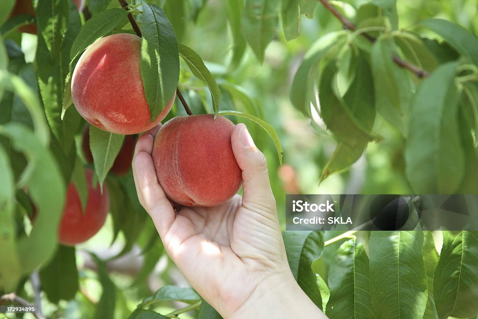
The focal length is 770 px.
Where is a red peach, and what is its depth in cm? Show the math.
Location: (113, 86)
Opposite edges: (100, 39), (127, 134)
Span in pixels = √((127 - 100)² + (134 - 39)²) = 99 px
Physical span ≈ 7.8 cm
Depth = focal length × physical span / span in pixels = 770 × 7.8 / 99 = 60.7 cm
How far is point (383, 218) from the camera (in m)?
0.713
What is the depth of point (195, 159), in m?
0.630
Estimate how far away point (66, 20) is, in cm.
66.4
